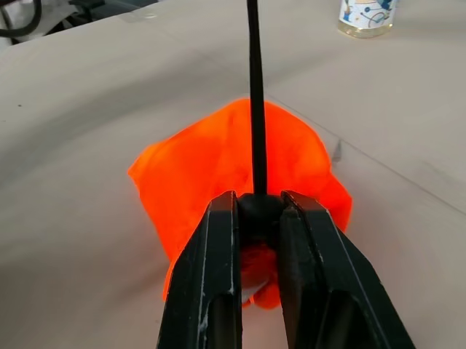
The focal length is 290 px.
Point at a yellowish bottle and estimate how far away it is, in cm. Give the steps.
Position in the image: (365, 18)
Edge pixels: (339, 19), (392, 19)
Apparent size = 392 - 339 = 53 px
Physical size ≈ 6.9 cm
Distance = focal length * physical size / apparent size = 290 * 6.9 / 53 = 37.8 cm
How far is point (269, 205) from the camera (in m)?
0.088
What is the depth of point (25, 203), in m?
0.225
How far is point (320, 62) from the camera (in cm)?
33.9
